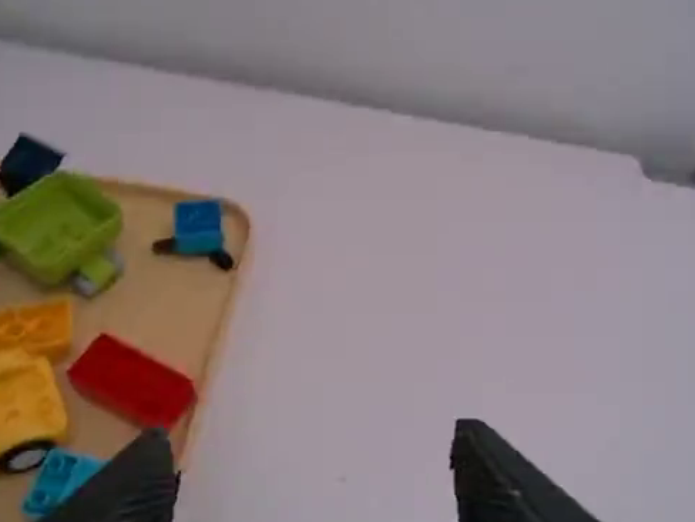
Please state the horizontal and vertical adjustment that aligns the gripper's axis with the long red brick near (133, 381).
left: 100 millimeters / down: 128 millimeters

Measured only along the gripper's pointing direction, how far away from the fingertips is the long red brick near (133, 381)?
175 millimeters

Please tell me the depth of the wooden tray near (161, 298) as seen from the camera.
371 millimeters

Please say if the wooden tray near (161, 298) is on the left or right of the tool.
left

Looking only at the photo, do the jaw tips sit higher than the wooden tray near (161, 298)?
no

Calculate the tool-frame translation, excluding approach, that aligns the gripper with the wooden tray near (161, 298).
left: 101 millimeters / down: 120 millimeters

